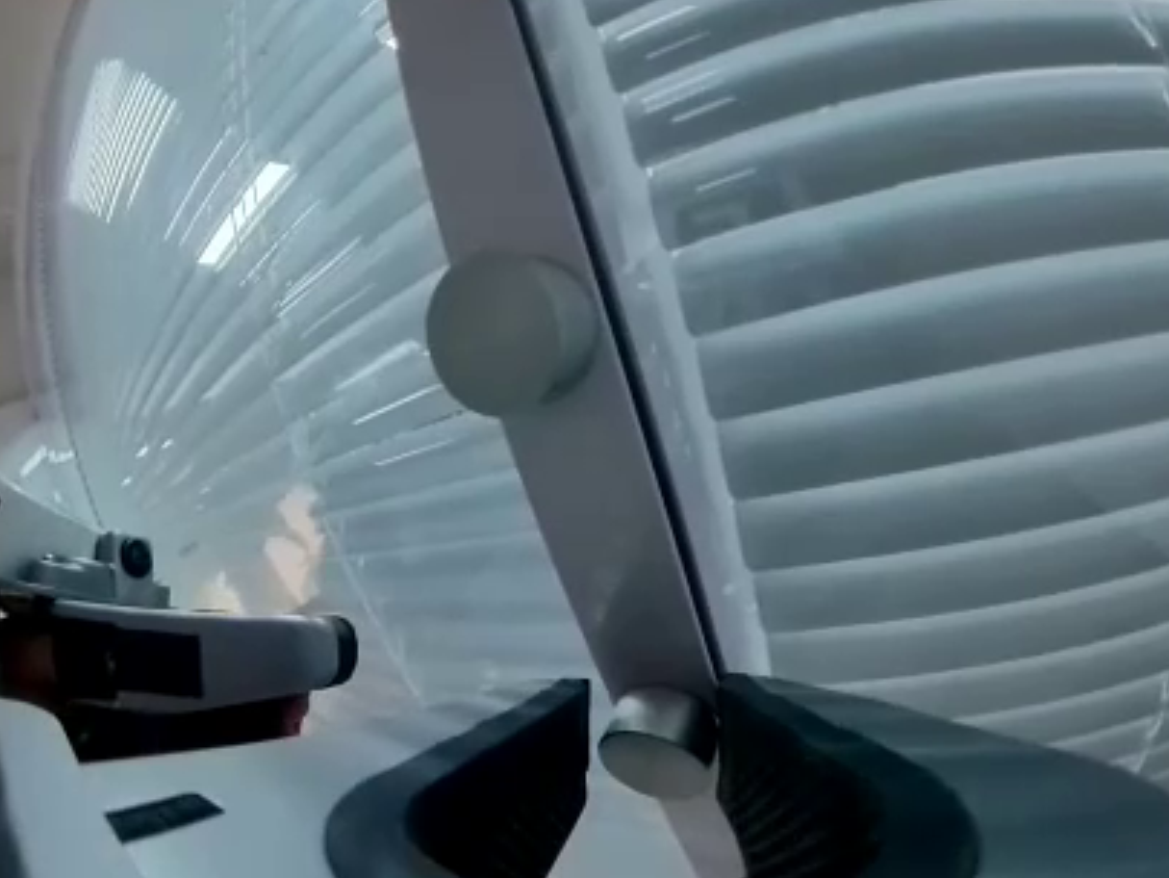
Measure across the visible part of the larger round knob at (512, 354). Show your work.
Actual span ≈ 2.9 cm
Endpoints: (512, 255), (512, 417)
Span in the image = 417 - 255 = 162 px
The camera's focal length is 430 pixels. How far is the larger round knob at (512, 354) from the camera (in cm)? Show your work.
Distance from the camera = focal length * actual span / span in the image = 430 * 2.9 / 162 = 7.7 cm
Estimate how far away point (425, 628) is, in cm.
17.5
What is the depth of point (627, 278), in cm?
9.5
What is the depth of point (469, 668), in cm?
17.4
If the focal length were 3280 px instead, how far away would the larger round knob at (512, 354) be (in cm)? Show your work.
Distance from the camera = focal length * actual span / span in the image = 3280 * 2.9 / 162 = 58.7 cm
